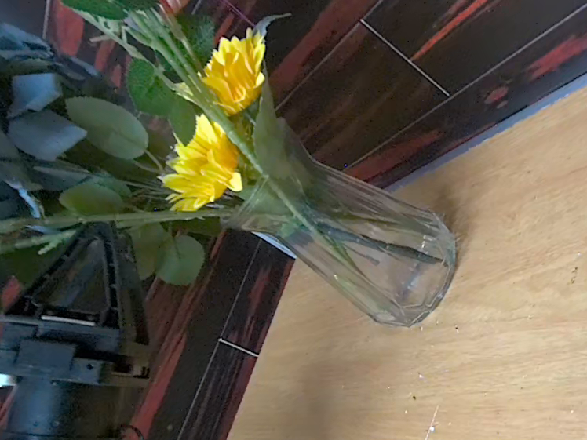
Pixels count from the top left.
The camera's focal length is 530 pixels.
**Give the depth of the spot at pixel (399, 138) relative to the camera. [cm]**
62.5

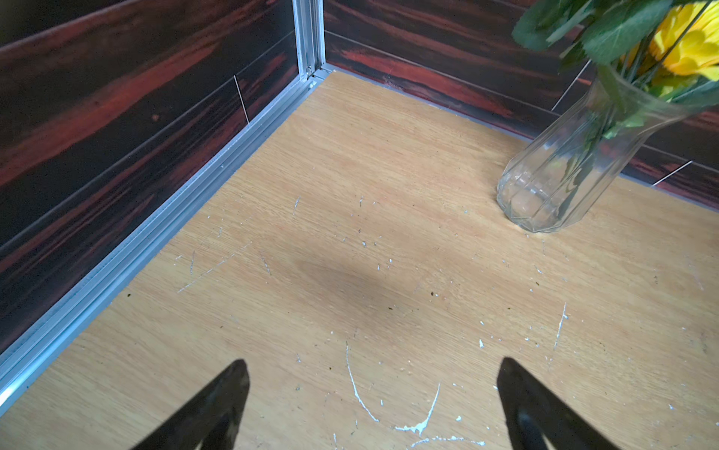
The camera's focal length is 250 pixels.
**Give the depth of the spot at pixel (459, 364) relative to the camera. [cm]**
25.4

